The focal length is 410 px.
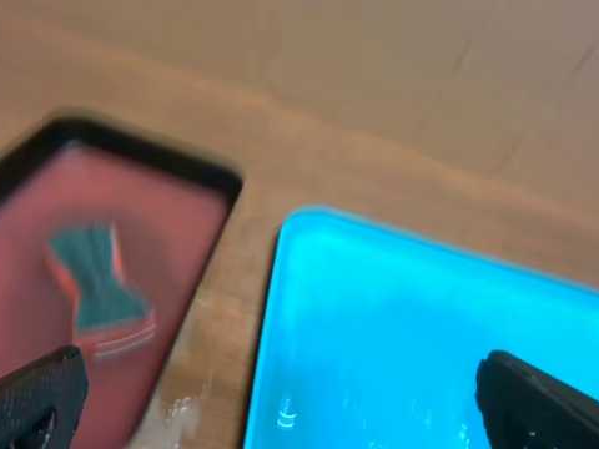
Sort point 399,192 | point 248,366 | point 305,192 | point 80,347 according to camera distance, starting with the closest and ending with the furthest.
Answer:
point 80,347, point 248,366, point 305,192, point 399,192

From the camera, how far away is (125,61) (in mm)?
554

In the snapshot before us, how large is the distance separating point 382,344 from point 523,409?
273 mm

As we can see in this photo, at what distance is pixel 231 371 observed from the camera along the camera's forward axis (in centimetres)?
28.9

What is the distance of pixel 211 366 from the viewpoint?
0.943ft

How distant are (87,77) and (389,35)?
1.303 feet

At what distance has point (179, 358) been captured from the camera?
0.930 ft

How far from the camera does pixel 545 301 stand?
45.4 centimetres

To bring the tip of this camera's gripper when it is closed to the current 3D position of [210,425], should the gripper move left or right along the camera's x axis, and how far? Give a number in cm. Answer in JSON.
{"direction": "left", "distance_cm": 5.3}

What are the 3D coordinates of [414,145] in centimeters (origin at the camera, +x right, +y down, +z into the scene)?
(17.8, -12.3, 63.6)

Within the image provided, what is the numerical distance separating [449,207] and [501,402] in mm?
478

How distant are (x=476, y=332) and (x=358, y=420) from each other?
16.4cm

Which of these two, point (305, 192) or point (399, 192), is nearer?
point (305, 192)

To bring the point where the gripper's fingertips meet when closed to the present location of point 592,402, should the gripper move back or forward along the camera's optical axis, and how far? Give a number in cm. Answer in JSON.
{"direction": "back", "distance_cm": 2.5}

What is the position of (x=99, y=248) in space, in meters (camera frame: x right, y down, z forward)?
(-0.147, 0.018, 0.290)

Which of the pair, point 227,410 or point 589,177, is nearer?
point 227,410

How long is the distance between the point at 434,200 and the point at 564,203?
26.4 centimetres

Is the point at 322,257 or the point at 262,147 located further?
the point at 262,147

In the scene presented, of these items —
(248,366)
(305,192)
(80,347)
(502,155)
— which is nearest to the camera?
(80,347)

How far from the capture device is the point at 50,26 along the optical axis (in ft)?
1.841

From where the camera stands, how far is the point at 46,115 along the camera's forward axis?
1.393 feet

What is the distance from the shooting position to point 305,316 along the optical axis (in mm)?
342

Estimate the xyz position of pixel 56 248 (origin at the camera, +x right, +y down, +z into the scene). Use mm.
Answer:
(-174, 17, 282)

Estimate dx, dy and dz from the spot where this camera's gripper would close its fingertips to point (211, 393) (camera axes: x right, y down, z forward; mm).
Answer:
(-56, 81, 178)

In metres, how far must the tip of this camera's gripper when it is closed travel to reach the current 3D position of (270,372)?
0.214

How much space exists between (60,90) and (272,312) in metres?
0.371

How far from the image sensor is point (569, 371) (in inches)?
15.32
